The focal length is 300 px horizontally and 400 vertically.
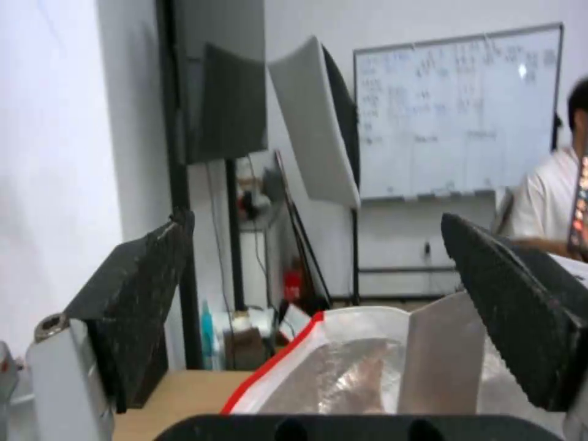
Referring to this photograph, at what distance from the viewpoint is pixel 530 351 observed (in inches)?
3.10

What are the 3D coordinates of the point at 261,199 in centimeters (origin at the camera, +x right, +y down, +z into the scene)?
(-24.8, -10.4, 223.4)

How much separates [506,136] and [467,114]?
0.36m

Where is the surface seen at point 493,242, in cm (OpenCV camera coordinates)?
(6.5, 0.6, 9.7)

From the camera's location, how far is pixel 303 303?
106.70 inches

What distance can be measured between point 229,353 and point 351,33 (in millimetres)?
2245

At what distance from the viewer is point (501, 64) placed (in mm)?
2364

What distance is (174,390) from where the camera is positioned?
709mm

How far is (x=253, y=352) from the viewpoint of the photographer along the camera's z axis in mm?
1055

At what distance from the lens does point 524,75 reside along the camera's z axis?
236.1cm

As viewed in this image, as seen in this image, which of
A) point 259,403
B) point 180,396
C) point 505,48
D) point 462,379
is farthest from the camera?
point 505,48

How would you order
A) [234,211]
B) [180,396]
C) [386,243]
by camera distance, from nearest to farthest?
[180,396] < [234,211] < [386,243]

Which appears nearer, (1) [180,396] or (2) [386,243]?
(1) [180,396]

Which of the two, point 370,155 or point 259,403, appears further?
point 370,155

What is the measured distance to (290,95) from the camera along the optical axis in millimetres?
1671

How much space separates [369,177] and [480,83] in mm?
1039

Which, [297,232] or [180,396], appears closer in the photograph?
[180,396]

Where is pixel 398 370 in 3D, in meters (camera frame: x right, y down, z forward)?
(0.128, 0.142, 0.367)

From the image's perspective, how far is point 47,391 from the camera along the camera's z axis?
0.06 m

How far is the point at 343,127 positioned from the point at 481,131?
5.122 ft

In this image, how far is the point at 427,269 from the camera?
289.7cm

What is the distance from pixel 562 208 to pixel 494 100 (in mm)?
1197

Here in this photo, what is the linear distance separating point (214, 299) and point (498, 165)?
249.9 centimetres
